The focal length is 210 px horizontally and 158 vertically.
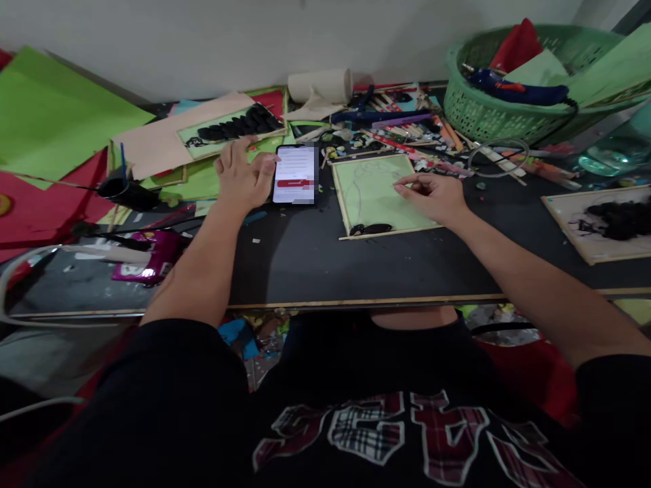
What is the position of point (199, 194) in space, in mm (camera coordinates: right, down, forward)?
(-226, -120, 419)

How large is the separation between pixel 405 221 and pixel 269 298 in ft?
0.843

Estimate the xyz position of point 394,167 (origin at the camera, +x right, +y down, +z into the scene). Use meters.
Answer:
(0.129, -0.187, 0.381)

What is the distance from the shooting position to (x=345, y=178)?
1.277ft

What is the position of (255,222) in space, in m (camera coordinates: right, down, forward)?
(-0.116, -0.050, 0.381)

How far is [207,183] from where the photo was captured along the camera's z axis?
42.7cm

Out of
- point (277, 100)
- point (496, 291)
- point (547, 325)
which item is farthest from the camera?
point (277, 100)

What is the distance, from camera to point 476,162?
0.356 metres

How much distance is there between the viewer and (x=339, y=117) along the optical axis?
1.416 ft

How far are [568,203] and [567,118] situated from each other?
162 millimetres

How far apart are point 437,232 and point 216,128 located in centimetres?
51.7

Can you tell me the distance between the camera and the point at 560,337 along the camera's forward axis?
20.9cm

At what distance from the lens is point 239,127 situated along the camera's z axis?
0.459 metres

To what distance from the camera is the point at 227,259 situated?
1.050 feet

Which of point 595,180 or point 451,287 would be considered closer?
point 451,287

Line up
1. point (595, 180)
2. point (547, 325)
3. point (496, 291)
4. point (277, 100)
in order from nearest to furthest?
point (547, 325) → point (496, 291) → point (595, 180) → point (277, 100)

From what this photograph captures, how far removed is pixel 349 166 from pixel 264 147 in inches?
7.06

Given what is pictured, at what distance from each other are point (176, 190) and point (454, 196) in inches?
18.93

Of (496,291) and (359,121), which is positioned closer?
(496,291)

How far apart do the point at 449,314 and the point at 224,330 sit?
37.99 inches

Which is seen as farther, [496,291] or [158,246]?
[158,246]

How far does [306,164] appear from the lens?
15.12 inches

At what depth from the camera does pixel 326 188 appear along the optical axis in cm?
38.9
